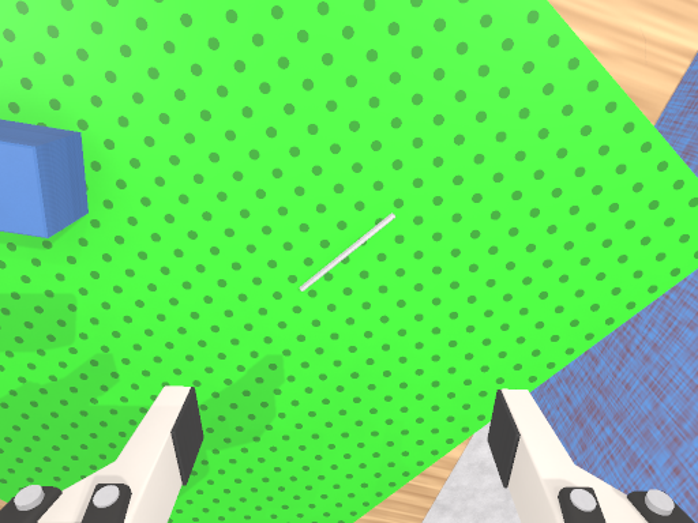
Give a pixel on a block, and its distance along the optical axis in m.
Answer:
[40, 179], 0.184 m

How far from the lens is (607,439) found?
49.5 cm

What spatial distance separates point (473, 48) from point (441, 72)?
1.6 cm

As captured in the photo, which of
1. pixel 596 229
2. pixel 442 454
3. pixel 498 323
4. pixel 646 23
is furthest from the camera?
pixel 442 454

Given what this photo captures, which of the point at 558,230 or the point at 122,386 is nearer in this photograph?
the point at 558,230

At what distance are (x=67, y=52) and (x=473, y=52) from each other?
175mm

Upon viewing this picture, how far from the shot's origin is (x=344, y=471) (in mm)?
305

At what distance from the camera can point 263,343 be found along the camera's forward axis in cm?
26.0

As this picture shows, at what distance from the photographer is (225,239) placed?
231mm

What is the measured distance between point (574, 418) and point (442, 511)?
987 millimetres

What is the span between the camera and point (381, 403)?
278 millimetres

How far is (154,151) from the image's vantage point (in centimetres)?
21.2

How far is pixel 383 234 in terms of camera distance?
0.23 metres

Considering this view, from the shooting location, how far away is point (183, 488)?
1.028ft

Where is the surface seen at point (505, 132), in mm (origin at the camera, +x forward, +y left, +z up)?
(207, -72, 59)

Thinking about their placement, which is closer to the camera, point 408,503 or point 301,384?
point 301,384

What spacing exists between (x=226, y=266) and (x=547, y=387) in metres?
0.54

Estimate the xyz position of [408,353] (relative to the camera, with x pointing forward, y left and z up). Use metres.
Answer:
(0.261, -0.034, -0.053)
